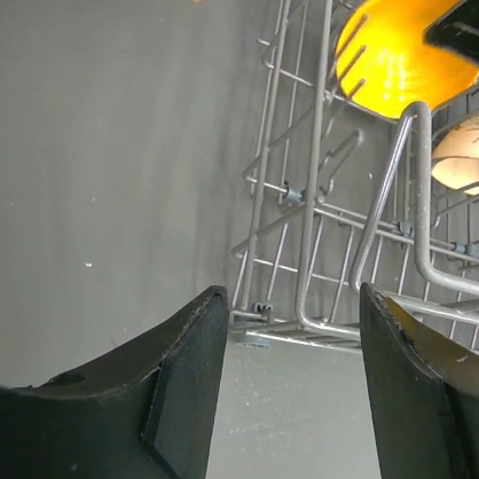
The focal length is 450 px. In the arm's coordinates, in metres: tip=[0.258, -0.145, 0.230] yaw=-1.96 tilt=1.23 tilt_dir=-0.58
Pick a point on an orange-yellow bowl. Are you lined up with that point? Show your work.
Orange-yellow bowl: pixel (403, 70)
Going straight down, the gripper lands at: (164, 341)
Gap right in the image ≈ 0.175 m
Gap up in the image ≈ 0.238 m
Image right, in the arm's axes = (cos(yaw), sin(yaw)) = (cos(-1.96), sin(-1.96)) = (-0.379, -0.925)
Image up, in the arm's axes = (-sin(yaw), cos(yaw)) = (0.925, -0.379)
Move = gap right * image right + gap up * image up = 0.175 * (-0.379, -0.925) + 0.238 * (0.925, -0.379) = (0.154, -0.252) m
Goal = tip + move = (0.258, -0.145) + (0.154, -0.252) = (0.412, -0.397) m
Length of the move = sqrt(0.154^2 + (-0.252)^2) = 0.295 m
Lined up (within 0.02 m)? 0.295 >= 0.02, so no
